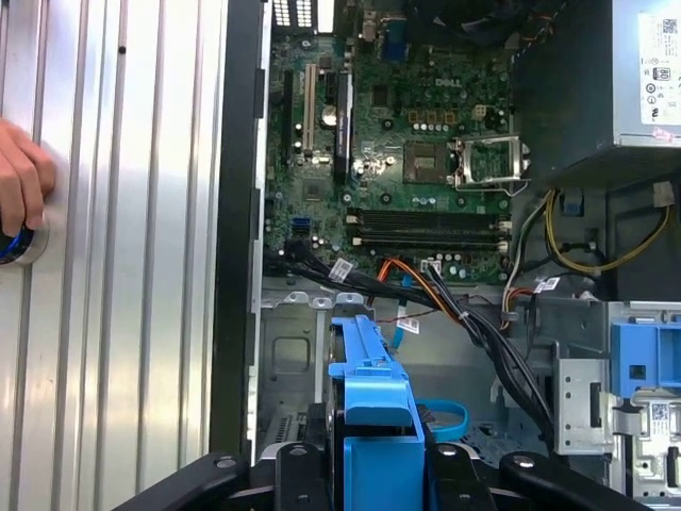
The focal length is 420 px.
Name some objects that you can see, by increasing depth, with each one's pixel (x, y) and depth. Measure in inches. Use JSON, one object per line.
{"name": "blue plastic bracket", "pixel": [377, 390], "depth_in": 4.8}
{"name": "blue plastic bracket", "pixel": [644, 356], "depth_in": 10.3}
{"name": "grey power supply unit", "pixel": [597, 94], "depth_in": 11.9}
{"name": "blue cable", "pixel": [398, 336], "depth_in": 14.1}
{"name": "black RAM slot", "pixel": [342, 162], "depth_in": 14.3}
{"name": "yellow cable", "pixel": [550, 232], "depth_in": 15.7}
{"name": "black RAM slot", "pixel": [286, 119], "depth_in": 16.3}
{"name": "green motherboard", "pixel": [363, 159], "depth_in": 16.5}

